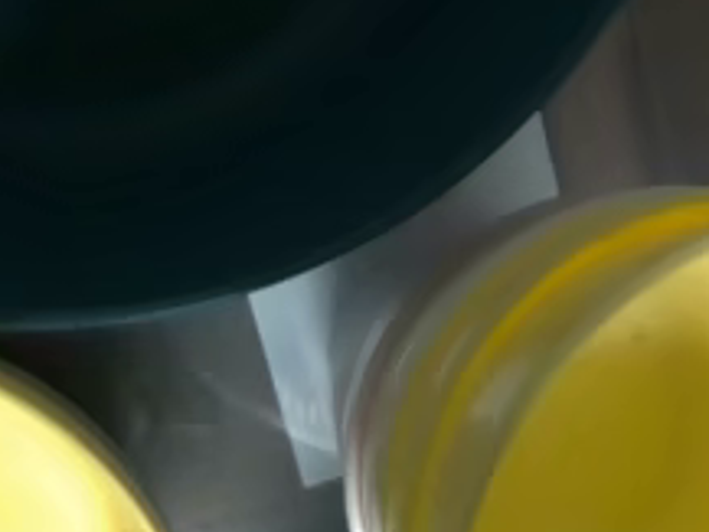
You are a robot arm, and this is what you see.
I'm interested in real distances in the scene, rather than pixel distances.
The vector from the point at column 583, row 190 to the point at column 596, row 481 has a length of 8.6 centimeters.
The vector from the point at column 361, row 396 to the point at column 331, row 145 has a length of 8.5 centimeters.
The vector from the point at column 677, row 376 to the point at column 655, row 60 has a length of 9.7 centimeters.
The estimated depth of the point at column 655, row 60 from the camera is 24.2 centimeters.
